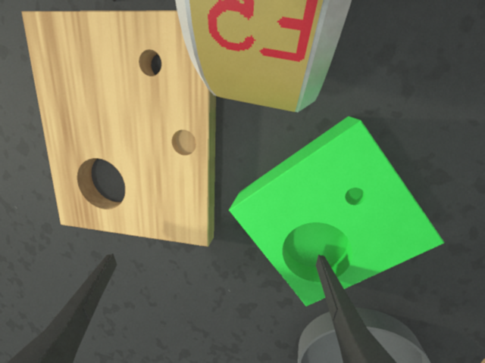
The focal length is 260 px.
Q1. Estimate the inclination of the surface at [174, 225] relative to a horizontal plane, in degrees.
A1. 0°

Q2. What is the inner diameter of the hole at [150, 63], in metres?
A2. 0.012 metres

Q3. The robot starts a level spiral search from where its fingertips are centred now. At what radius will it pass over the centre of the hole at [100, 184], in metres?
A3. 0.077 metres

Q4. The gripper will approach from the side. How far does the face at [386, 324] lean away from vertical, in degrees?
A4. 3°

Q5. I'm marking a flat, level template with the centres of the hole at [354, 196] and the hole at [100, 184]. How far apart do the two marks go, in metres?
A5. 0.131 metres

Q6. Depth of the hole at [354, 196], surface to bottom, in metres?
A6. 0.005 metres

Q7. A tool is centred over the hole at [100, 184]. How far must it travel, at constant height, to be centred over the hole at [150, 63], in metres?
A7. 0.072 metres

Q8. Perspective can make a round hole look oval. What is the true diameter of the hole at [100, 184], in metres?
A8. 0.030 metres

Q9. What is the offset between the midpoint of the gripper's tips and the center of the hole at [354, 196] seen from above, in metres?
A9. 0.067 metres

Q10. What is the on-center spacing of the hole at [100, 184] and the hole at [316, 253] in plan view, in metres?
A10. 0.119 metres

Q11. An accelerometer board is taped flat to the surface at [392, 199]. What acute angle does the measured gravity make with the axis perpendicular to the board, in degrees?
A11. 0°

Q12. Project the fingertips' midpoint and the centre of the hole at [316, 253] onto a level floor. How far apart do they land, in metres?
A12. 0.045 metres

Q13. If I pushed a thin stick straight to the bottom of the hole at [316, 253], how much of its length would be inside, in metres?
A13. 0.011 metres

